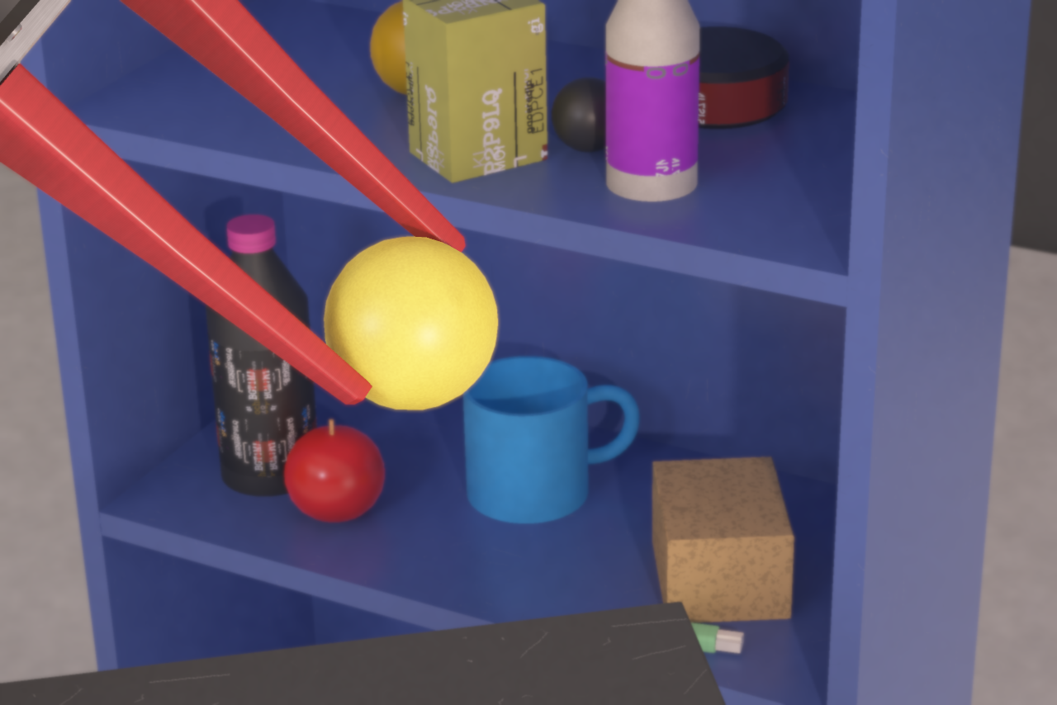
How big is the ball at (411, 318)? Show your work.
Physical size ≈ 4.2 cm
Endpoints: (363, 251), (464, 392)
Size in the image = sqrt((464 - 363)^2 + (392 - 251)^2) = 173 px
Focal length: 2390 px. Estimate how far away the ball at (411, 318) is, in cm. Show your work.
Depth = focal length * physical size / size in the image = 2390 * 4.2 / 173 = 58.0 cm
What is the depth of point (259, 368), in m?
1.53
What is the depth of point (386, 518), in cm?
155.4
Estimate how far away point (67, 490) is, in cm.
269.8
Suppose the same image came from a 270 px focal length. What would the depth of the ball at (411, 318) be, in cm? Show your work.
Depth = focal length * physical size / size in the image = 270 * 4.2 / 173 = 6.6 cm
